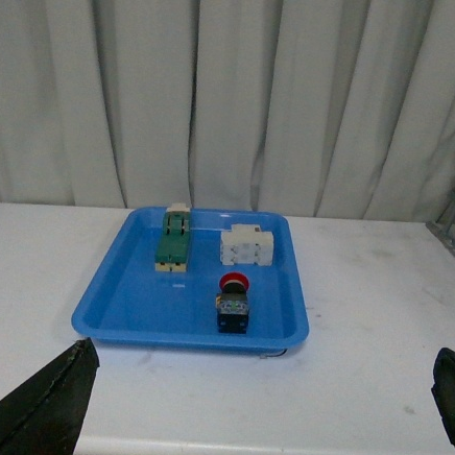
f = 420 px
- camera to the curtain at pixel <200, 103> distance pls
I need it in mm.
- Around 635 mm.
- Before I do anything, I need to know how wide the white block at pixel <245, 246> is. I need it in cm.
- 7.4 cm or so.
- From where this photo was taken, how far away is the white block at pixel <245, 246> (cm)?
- Roughly 59.5 cm.
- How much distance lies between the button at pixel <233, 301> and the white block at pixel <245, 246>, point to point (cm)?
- Roughly 12.9 cm.
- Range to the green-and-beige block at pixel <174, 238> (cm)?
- Close to 60.9 cm.
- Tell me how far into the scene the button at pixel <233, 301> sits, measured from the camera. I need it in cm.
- Close to 48.5 cm.
